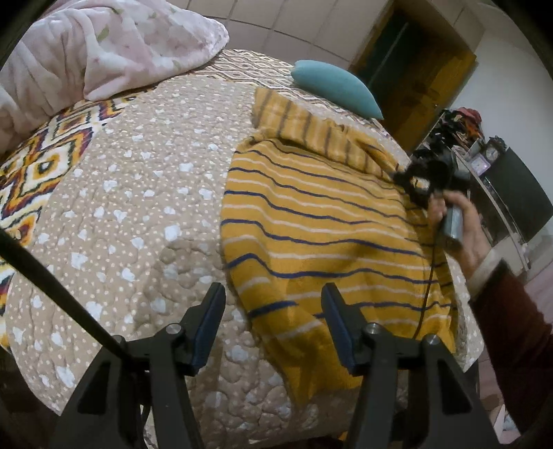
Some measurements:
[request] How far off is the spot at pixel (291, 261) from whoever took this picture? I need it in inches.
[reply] Approximately 7.6 in.
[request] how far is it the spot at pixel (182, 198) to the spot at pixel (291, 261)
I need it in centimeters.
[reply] Approximately 12.5 cm.
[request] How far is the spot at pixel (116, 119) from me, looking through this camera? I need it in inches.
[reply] Approximately 9.3 in.
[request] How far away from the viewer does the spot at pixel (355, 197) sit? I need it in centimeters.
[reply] Approximately 29.7 cm.
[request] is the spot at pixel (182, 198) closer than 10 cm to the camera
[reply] No.
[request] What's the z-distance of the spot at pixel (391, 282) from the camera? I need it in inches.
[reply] Approximately 8.5 in.
